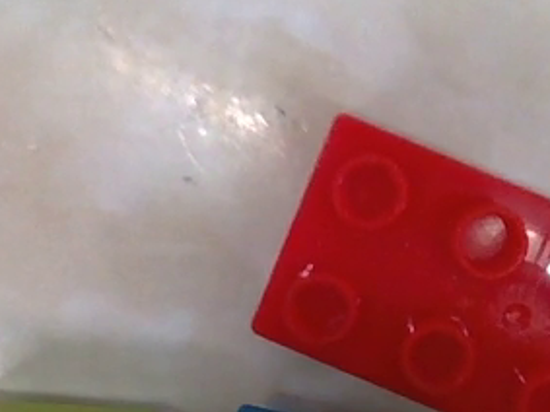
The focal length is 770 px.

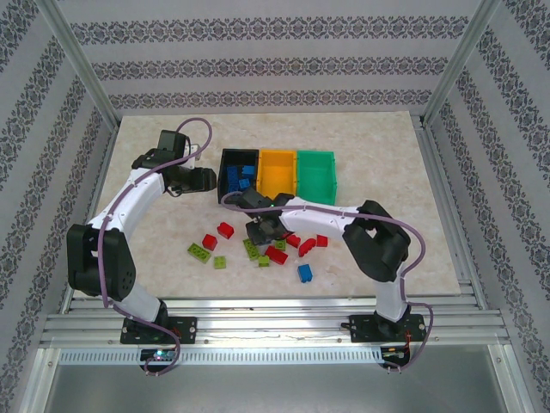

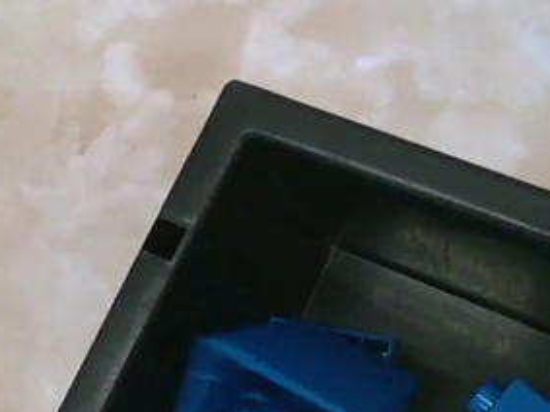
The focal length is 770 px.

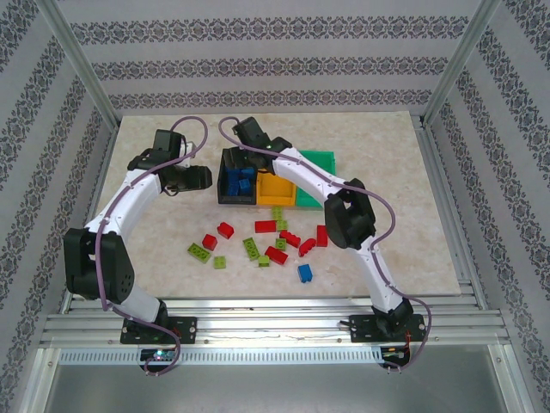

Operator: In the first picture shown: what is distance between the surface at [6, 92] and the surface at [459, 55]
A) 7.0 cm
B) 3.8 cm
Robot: A
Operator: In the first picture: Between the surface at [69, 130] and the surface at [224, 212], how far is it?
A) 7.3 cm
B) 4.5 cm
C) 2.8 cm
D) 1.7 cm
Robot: C
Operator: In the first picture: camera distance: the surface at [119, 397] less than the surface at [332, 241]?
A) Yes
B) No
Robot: B
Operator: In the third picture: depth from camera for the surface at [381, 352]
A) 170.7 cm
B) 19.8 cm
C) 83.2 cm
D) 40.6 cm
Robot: B
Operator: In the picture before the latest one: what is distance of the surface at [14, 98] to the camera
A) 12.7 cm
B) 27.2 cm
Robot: B
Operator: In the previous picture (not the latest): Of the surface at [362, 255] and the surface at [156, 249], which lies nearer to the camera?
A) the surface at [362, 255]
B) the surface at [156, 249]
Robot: B
